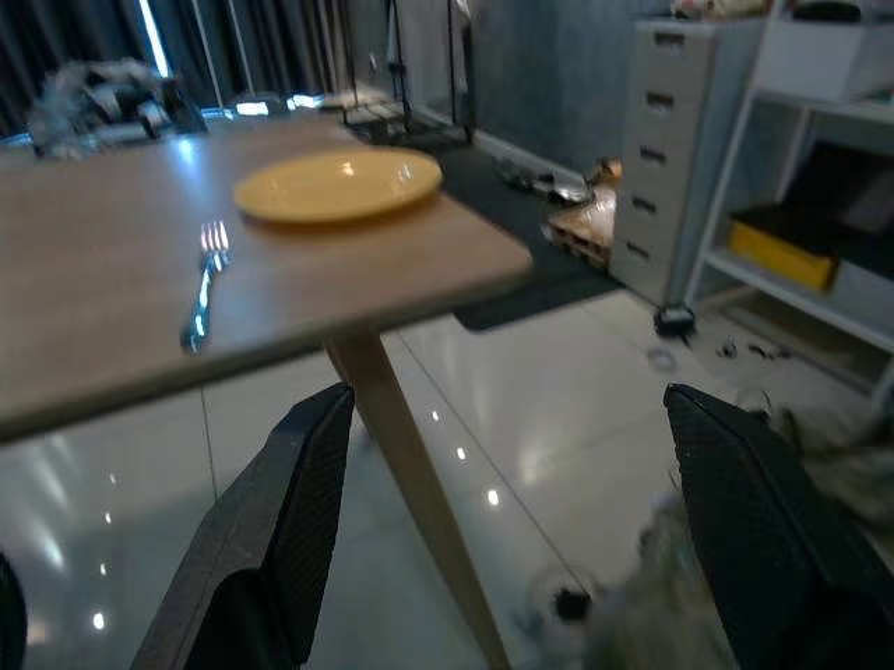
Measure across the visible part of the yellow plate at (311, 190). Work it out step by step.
Actual span ≈ 21.1 cm
Edge pixels: (236, 203), (439, 169)
Span in the image = √((439 − 236)² + (203 − 169)²) = 206 px
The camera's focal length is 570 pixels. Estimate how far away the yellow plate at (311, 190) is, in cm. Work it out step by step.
Depth = focal length × actual span ÷ span in the image = 570 × 21.1 ÷ 206 = 58.4 cm
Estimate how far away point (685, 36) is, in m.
1.357
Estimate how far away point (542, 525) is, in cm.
109.3
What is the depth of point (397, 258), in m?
0.469
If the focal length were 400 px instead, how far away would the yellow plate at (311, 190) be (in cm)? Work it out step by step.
Depth = focal length × actual span ÷ span in the image = 400 × 21.1 ÷ 206 = 41.0 cm
